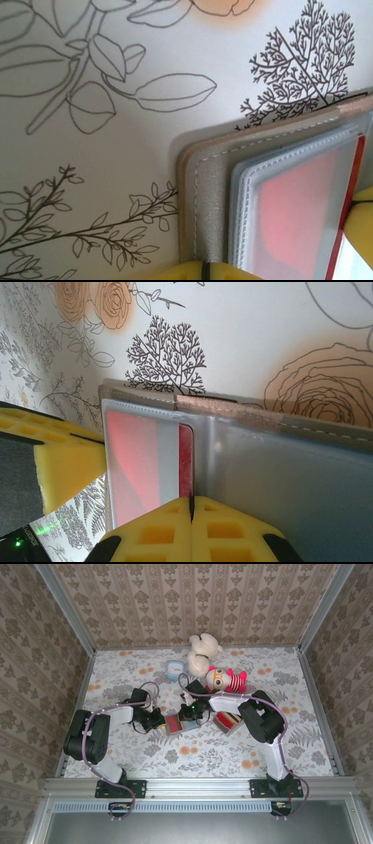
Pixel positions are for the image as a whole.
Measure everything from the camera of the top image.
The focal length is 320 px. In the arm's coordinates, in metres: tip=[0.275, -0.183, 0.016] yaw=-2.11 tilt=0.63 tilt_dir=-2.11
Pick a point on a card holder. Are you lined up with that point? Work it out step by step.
Card holder: at (208, 201)
Spot straight below the gripper: (195, 268)
Gap right in the image: about 0.001 m
Gap up in the image: about 0.025 m
Image right, in the arm's axes = (cos(yaw), sin(yaw)) = (cos(-2.11), sin(-2.11)) = (-0.513, -0.858)
Image up, in the arm's axes = (-sin(yaw), cos(yaw)) = (0.858, -0.513)
Move = gap right * image right + gap up * image up = 0.001 * (-0.513, -0.858) + 0.025 * (0.858, -0.513) = (0.021, -0.014) m
Goal = tip + move = (0.275, -0.183) + (0.021, -0.014) = (0.296, -0.197) m
Distance to move = sqrt(0.021^2 + (-0.014)^2) = 0.025 m
Lined up (within 0.02 m)? 0.025 >= 0.02, so no
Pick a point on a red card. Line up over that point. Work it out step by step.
Red card: at (295, 210)
Spot straight below the gripper: (195, 268)
Gap right in the image: about 0.032 m
Gap up in the image: about 0.013 m
Image right, in the arm's axes = (cos(yaw), sin(yaw)) = (cos(-2.11), sin(-2.11)) = (-0.513, -0.858)
Image up, in the arm's axes = (-sin(yaw), cos(yaw)) = (0.858, -0.513)
Move = gap right * image right + gap up * image up = 0.032 * (-0.513, -0.858) + 0.013 * (0.858, -0.513) = (-0.005, -0.034) m
Goal = tip + move = (0.275, -0.183) + (-0.005, -0.034) = (0.270, -0.217) m
Distance to move = sqrt((-0.005)^2 + (-0.034)^2) = 0.034 m
Lined up before the move (within 0.02 m)? 0.034 >= 0.02, so no
